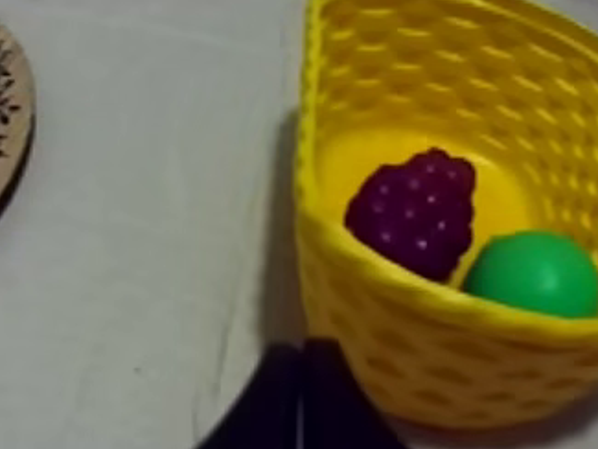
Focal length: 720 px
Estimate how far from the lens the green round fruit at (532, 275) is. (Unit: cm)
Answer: 27.9 centimetres from the camera.
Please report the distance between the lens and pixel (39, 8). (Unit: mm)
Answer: Close to 436 millimetres.
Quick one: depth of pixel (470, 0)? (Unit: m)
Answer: Its depth is about 0.360 metres.
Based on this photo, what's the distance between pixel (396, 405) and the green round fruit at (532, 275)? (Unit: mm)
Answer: Estimated: 76 millimetres.
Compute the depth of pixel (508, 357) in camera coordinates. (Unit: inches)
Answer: It's 9.1 inches away.
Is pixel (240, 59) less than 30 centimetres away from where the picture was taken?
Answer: No.
